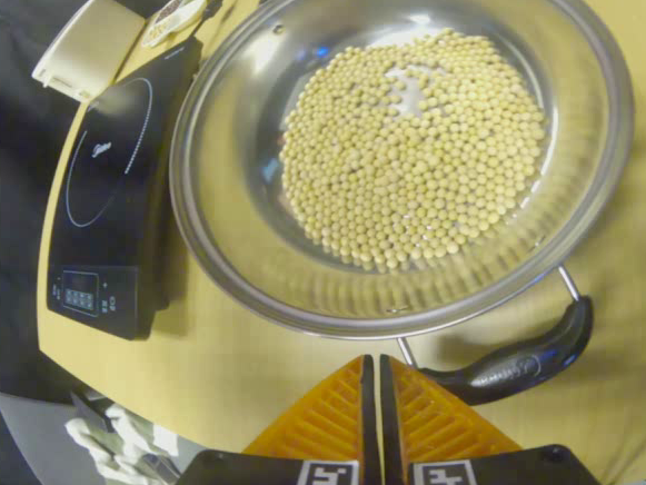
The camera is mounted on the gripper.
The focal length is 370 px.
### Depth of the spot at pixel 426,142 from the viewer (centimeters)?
Roughly 22.1 centimeters

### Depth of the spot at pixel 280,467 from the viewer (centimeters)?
Roughly 6.8 centimeters

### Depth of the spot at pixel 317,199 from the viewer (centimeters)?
Roughly 25.4 centimeters

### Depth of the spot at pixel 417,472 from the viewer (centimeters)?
Roughly 6.3 centimeters

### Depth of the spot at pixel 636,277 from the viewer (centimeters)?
Roughly 14.5 centimeters

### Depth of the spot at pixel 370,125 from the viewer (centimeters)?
Roughly 24.2 centimeters

